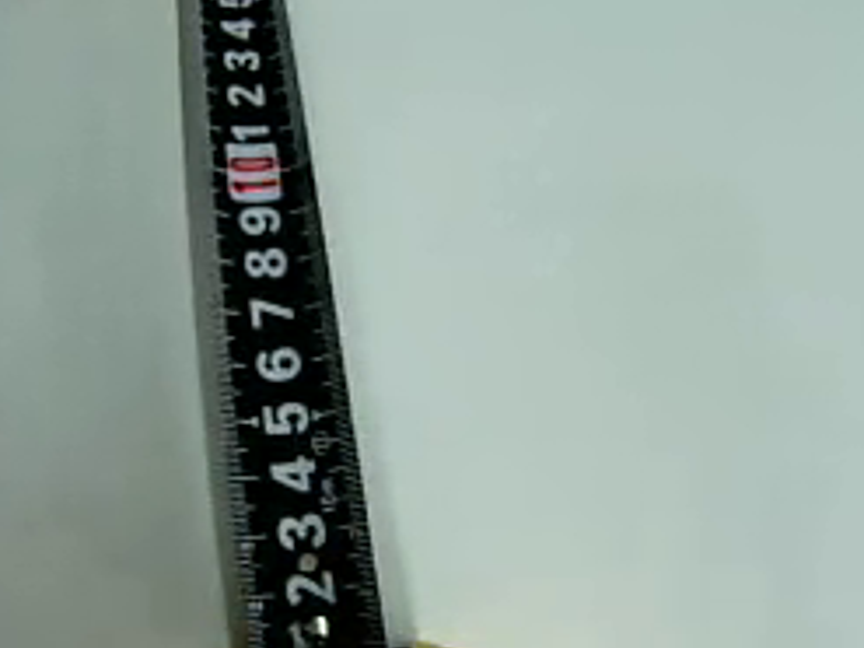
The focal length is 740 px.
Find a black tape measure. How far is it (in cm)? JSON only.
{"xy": [313, 639], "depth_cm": 10.6}
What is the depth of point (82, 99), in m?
0.17
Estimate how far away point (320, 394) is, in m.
0.12
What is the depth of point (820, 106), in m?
0.17
